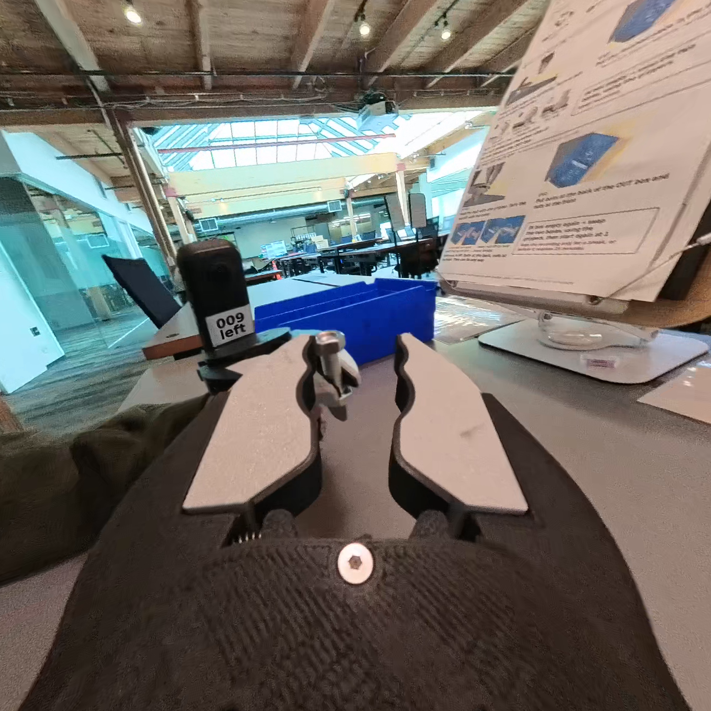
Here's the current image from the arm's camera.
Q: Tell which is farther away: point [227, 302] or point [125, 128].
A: Point [125, 128]
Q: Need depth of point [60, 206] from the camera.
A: Approx. 15.2 feet
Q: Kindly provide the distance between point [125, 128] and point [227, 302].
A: Approx. 18.4 feet
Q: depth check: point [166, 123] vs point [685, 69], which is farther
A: Point [166, 123]
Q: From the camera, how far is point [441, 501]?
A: Approx. 0.2 feet
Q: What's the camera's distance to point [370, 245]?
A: Approx. 14.5 feet
